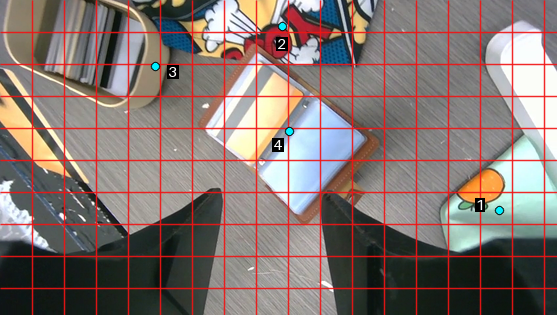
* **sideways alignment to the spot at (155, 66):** Left: 12 centimetres.
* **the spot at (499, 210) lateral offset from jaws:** Right: 19 centimetres.
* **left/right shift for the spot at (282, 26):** Right: 1 centimetre.
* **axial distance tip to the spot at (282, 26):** 19 centimetres.
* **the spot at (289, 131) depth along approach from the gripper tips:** 11 centimetres.
